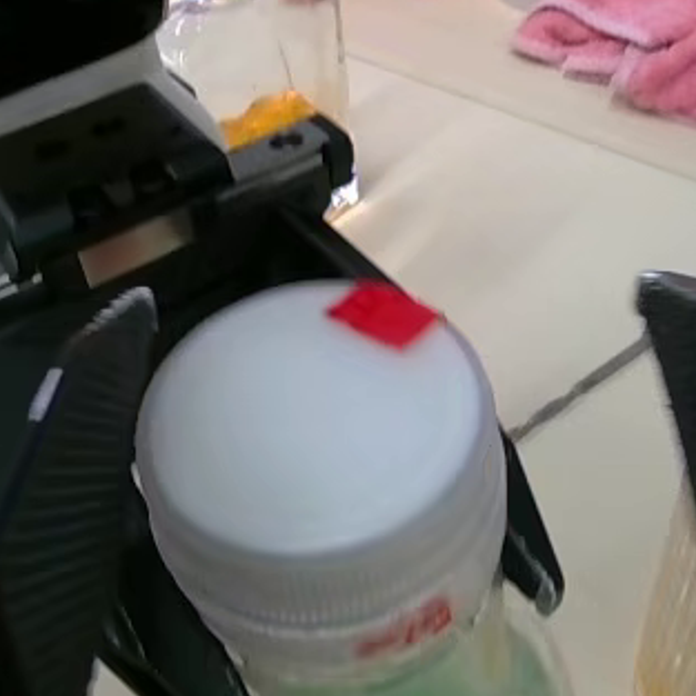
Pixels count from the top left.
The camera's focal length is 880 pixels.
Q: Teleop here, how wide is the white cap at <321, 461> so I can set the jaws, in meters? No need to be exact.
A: 0.04 meters or so.
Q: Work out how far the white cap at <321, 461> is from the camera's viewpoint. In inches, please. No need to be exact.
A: 3 inches, roughly.
